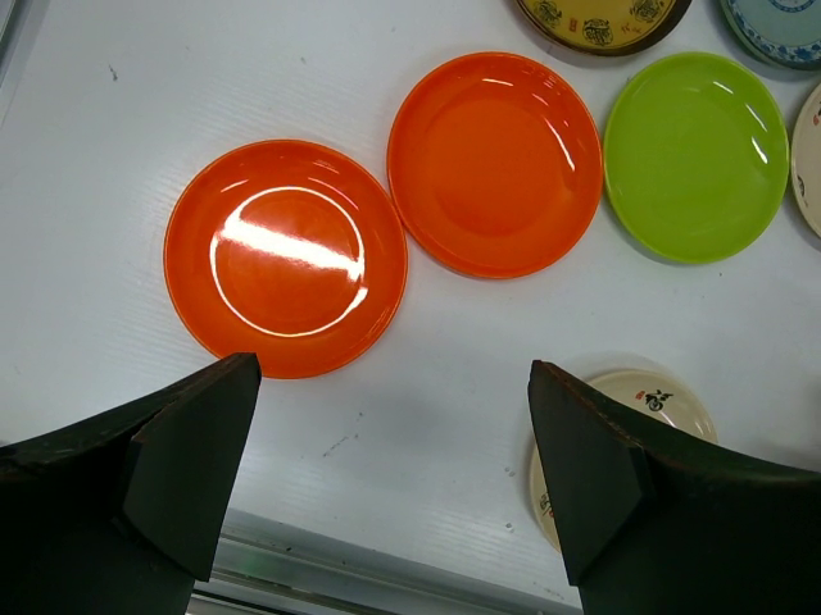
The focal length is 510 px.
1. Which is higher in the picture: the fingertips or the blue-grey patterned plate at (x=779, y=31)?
The blue-grey patterned plate at (x=779, y=31)
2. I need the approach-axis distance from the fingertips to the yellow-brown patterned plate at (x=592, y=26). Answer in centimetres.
Approximately 30.2 centimetres
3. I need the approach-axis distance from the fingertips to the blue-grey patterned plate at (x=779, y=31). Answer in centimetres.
Approximately 32.7 centimetres
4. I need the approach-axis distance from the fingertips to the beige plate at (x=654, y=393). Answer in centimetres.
Approximately 11.3 centimetres
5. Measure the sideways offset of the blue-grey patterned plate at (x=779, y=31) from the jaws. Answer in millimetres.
284 millimetres right
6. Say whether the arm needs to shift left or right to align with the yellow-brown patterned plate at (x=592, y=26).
Right
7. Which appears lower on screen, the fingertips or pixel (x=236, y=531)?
Pixel (x=236, y=531)
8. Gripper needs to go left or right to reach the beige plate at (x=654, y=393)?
Right
